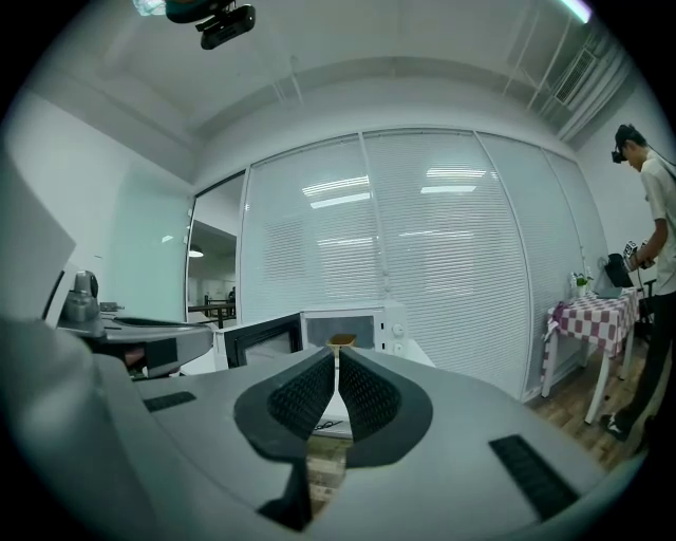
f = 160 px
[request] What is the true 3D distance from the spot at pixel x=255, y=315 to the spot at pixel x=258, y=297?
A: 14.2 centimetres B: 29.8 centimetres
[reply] A
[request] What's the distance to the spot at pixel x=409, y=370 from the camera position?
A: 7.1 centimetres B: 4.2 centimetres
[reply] A
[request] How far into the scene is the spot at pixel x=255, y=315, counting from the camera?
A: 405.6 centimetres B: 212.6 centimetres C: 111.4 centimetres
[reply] C
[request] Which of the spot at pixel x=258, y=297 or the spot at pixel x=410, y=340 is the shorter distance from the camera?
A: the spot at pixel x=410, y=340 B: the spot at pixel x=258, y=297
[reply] A
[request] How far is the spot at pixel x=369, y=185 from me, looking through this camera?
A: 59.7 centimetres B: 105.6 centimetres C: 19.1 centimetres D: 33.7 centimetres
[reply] B
